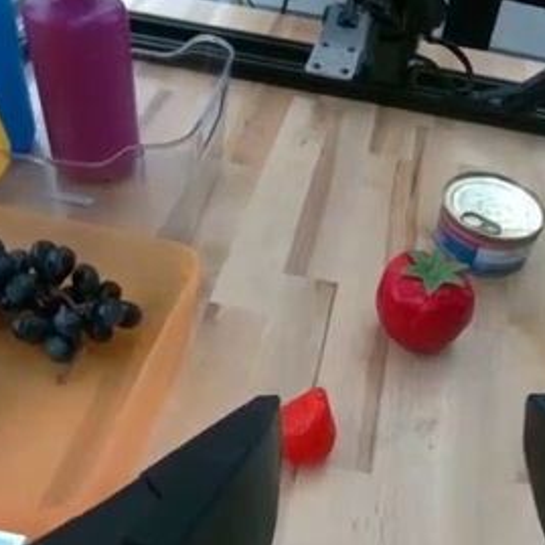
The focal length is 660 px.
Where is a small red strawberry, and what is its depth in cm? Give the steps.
Location: (306, 426)
Edges: (308, 390), (308, 466)
Apparent span = 466 - 390 = 76 px
Real span ≈ 4.4 cm
Distance = focal length × real span / apparent span = 660 × 4.4 / 76 = 38.2 cm
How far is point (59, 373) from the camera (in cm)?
40.9
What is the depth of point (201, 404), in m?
0.409
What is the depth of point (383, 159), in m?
0.627
